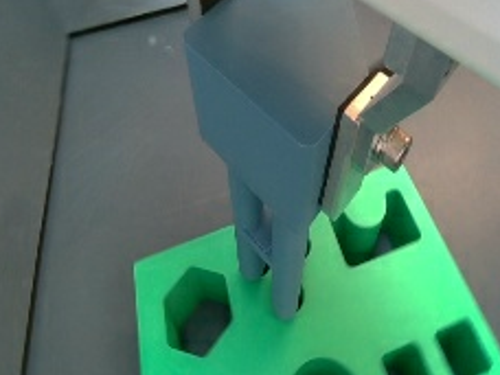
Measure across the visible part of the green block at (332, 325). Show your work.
Actual span ≈ 23.7 cm
Opposite edges: (139, 325), (485, 325)
Apparent span = 485 − 139 = 346 px
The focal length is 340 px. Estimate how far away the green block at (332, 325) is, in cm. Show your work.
Depth = focal length × actual span ÷ apparent span = 340 × 23.7 ÷ 346 = 23.3 cm
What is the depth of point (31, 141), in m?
0.361
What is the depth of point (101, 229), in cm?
34.5
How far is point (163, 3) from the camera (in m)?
0.490
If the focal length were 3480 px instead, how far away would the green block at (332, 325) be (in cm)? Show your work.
Depth = focal length × actual span ÷ apparent span = 3480 × 23.7 ÷ 346 = 238.4 cm
